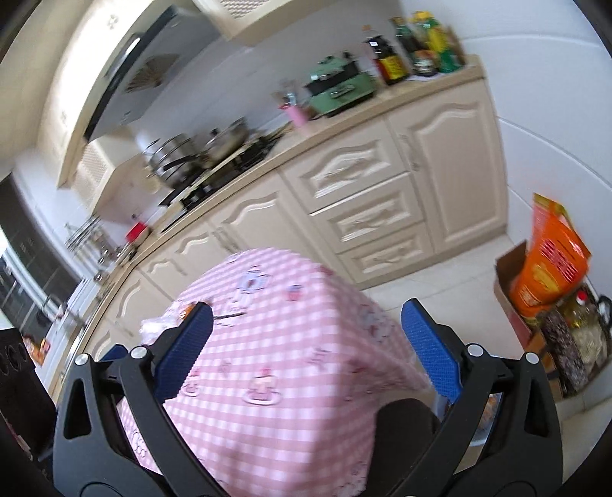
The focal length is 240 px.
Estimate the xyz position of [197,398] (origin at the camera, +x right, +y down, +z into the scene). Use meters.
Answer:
(-0.160, 0.237, 0.255)

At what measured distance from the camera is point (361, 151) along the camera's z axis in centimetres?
72.7

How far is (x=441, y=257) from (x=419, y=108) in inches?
26.58

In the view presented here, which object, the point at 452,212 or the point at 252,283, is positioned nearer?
the point at 252,283

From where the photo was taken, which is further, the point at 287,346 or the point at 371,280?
the point at 371,280

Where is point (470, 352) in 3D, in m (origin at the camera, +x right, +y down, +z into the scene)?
(0.059, 0.043, 0.063)

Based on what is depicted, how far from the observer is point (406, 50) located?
638 millimetres

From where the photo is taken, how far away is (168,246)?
1098mm

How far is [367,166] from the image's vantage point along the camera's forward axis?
0.757 meters

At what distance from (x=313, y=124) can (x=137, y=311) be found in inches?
57.31

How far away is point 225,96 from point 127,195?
1.291 metres

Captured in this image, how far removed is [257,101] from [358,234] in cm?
89.6

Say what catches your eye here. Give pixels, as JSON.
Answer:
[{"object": "patterned tote", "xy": [565, 352]}, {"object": "orange bag", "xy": [550, 264]}, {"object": "cardboard box", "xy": [512, 283]}]

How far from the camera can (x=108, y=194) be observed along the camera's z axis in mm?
1408

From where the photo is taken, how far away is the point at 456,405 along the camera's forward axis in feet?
0.141

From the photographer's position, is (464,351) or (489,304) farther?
(489,304)

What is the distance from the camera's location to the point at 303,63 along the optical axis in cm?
98.4

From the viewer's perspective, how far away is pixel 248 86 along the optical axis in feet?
3.544
